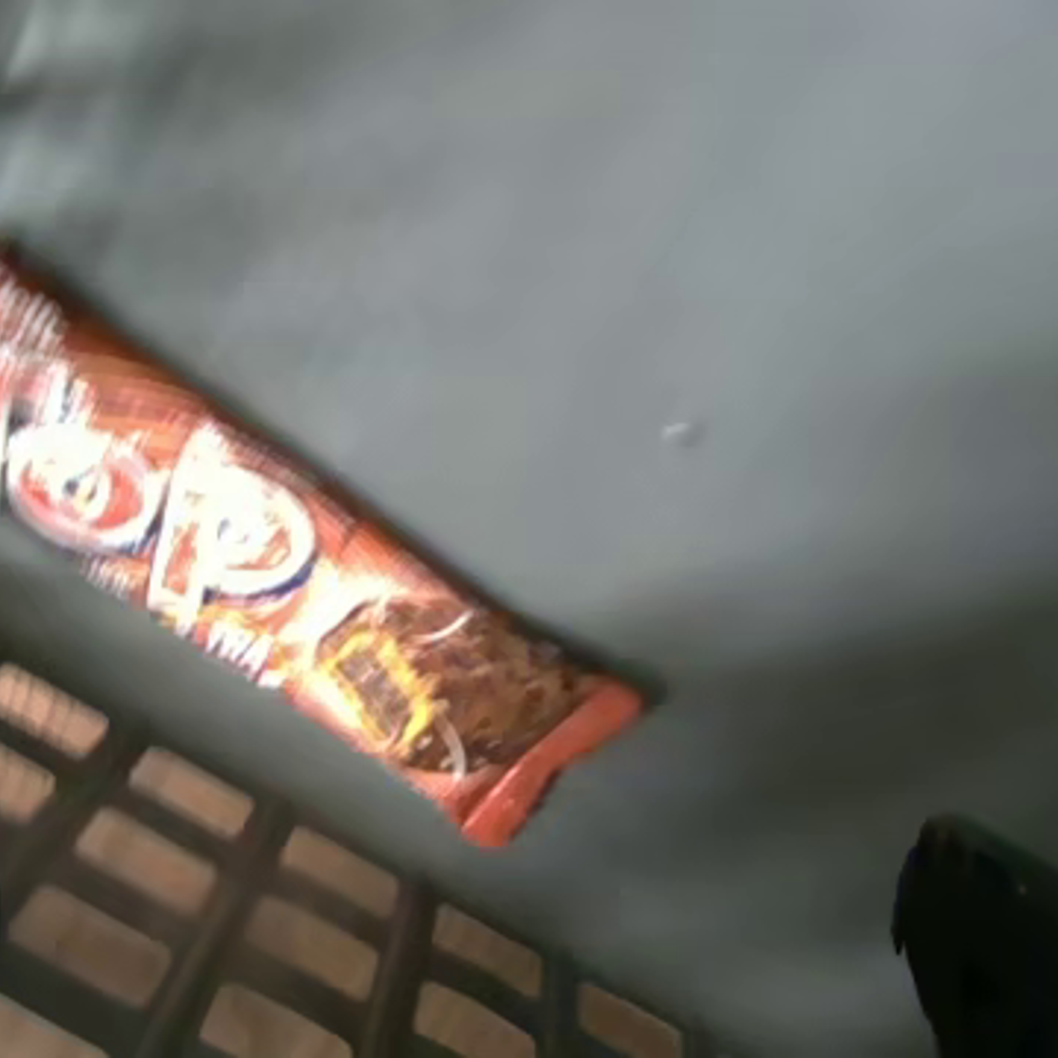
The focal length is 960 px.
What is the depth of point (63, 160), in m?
0.201
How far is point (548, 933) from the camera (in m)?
0.221
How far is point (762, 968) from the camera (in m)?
0.221
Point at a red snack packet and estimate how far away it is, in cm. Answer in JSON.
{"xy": [24, 398], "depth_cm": 19.9}
